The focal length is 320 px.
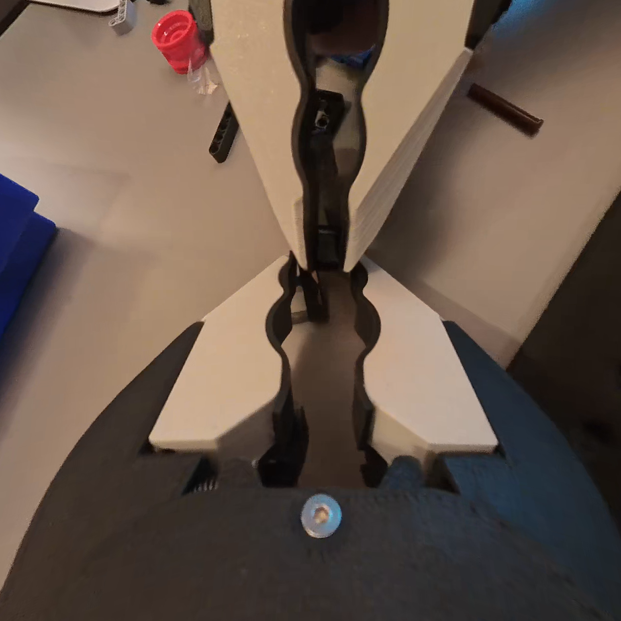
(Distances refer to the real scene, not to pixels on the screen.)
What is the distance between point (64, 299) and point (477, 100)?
0.842ft

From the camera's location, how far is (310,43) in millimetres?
101

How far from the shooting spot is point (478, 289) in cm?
13.5

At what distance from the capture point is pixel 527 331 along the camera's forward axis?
126 millimetres

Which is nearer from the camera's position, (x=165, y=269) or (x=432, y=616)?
(x=432, y=616)

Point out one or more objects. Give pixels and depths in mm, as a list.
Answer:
- black beam [224,134]: 185 mm
- brown rod [505,109]: 143 mm
- lego assembly [313,301]: 150 mm
- red hub [176,38]: 209 mm

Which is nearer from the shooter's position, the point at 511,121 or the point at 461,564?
the point at 461,564

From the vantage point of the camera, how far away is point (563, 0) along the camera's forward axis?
151mm

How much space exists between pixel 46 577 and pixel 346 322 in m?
0.117

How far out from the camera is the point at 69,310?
0.198 meters

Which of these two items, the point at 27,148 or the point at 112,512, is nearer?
the point at 112,512

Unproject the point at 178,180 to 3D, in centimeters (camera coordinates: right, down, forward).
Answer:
(-8.0, -8.1, 19.8)

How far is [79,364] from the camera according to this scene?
18.7 centimetres

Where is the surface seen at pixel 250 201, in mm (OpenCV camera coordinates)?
(-33, -62, 179)

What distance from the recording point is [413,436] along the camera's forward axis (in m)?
0.065

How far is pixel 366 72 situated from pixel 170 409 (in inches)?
3.53

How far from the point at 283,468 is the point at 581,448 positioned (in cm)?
10.7

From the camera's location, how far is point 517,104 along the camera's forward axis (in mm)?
146
